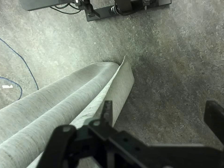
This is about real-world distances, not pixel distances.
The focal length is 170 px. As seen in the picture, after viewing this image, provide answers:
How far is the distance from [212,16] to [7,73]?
175.8 cm

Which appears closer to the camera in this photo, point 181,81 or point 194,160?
point 194,160

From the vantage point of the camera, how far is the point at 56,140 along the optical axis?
10.0 cm

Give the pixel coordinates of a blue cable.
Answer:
(16, 53)

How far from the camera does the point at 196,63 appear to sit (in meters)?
1.262

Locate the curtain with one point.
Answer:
(68, 100)

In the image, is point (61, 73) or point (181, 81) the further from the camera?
point (61, 73)

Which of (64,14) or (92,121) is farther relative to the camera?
(64,14)

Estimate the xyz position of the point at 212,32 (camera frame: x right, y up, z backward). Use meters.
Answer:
(0.730, 0.373, -1.195)

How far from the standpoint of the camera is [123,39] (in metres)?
1.330

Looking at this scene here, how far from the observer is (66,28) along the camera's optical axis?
1.404 metres

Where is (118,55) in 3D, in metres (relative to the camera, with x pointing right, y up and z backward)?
(0.056, 0.227, -1.366)

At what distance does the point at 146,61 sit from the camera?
1.332 m

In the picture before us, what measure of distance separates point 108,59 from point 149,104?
0.501 m

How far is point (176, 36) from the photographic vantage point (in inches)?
49.10

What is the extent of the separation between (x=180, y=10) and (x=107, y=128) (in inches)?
52.25

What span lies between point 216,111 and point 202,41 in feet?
4.201

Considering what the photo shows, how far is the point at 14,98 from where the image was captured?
5.458ft

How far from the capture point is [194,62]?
4.147 ft
